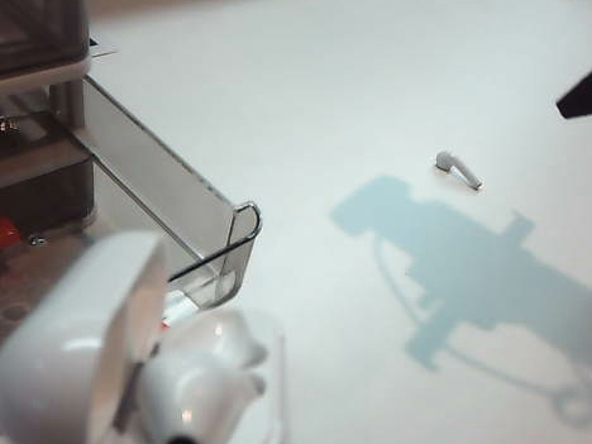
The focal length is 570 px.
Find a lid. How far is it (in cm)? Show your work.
Pixel: (60, 371)
Edge pixels: (27, 319), (132, 362)
Span in the image = √((132 − 27)² + (362 − 319)²) = 113 px
True span ≈ 1.3 cm
Depth = focal length × true span ÷ span in the image = 570 × 1.3 ÷ 113 = 6.6 cm
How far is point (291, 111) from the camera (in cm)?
48.7
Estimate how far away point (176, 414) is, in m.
0.06
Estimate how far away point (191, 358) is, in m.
0.07
